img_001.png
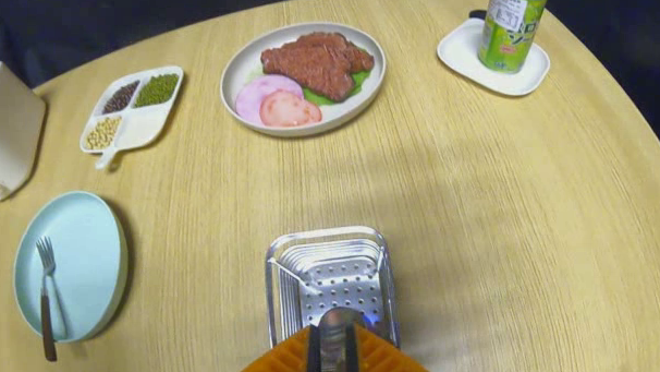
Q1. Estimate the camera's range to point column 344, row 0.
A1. approx. 0.536 m

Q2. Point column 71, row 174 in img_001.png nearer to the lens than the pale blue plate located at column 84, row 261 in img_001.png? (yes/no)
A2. no

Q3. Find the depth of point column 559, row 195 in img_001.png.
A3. approx. 0.316 m

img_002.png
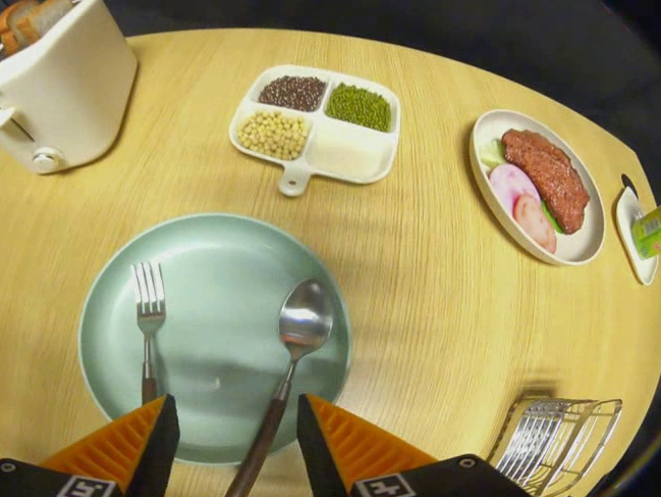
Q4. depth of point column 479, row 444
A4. approx. 0.243 m

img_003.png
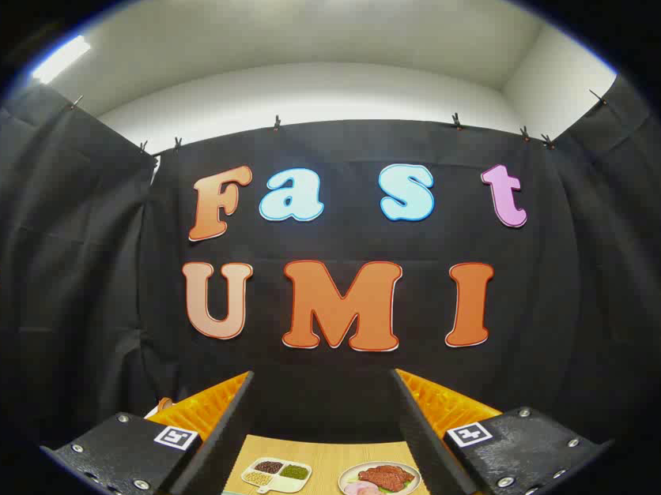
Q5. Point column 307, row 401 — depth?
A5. approx. 0.711 m

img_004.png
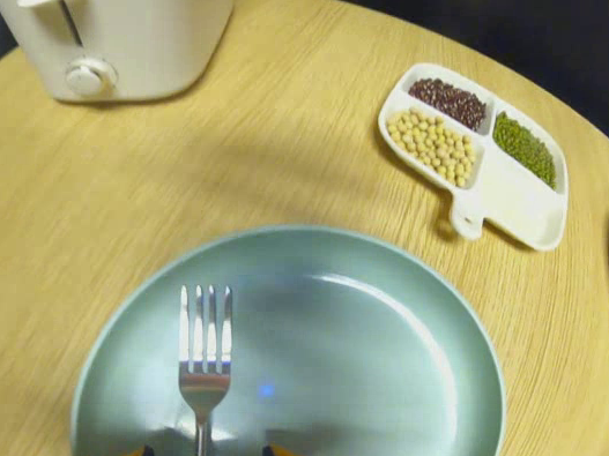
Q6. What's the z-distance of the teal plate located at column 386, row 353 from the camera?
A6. approx. 0.179 m

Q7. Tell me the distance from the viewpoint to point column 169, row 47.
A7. approx. 0.206 m

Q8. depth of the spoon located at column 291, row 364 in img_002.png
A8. approx. 0.236 m

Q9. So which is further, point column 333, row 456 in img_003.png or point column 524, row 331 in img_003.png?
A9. point column 524, row 331 in img_003.png

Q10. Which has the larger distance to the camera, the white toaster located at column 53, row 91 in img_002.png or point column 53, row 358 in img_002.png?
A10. point column 53, row 358 in img_002.png

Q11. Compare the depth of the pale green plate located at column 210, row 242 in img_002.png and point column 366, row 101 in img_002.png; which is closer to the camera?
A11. the pale green plate located at column 210, row 242 in img_002.png

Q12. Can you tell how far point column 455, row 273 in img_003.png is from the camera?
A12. approx. 0.732 m

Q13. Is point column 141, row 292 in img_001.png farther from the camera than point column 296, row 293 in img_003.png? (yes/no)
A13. no

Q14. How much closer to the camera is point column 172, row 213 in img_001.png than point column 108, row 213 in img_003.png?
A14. 0.389 m

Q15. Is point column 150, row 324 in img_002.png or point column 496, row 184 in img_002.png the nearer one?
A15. point column 150, row 324 in img_002.png

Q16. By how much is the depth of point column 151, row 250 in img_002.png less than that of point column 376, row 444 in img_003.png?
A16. 0.340 m

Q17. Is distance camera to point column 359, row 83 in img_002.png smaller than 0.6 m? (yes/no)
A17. yes

